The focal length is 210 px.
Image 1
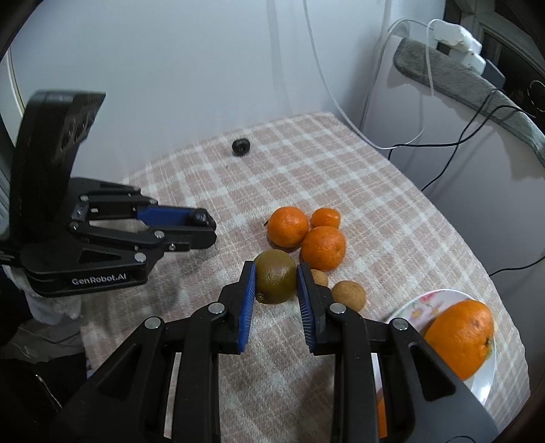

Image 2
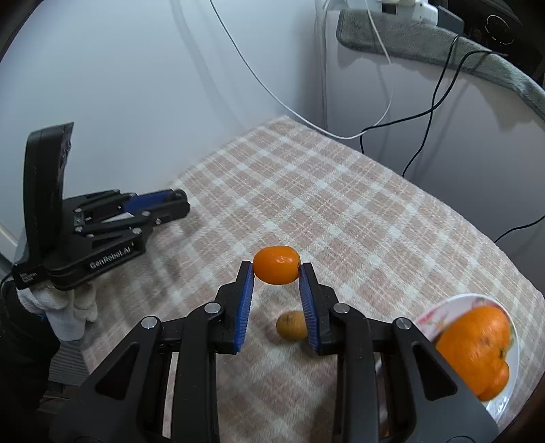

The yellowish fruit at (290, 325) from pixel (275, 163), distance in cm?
About 19.8 cm
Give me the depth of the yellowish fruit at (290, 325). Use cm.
About 13.3 cm
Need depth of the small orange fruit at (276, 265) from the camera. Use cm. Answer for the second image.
About 11.7 cm
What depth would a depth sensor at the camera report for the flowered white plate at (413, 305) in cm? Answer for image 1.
About 12.6 cm
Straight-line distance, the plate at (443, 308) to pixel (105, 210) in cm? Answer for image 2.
About 30.2 cm
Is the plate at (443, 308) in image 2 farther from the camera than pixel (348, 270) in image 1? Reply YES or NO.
NO
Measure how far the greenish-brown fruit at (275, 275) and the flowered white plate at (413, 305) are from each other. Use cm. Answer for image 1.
About 11.4 cm
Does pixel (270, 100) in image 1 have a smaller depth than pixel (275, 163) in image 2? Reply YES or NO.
NO
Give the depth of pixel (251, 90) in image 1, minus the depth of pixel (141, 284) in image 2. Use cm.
9.3 cm
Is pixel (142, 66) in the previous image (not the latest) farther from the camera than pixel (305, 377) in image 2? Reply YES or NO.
YES
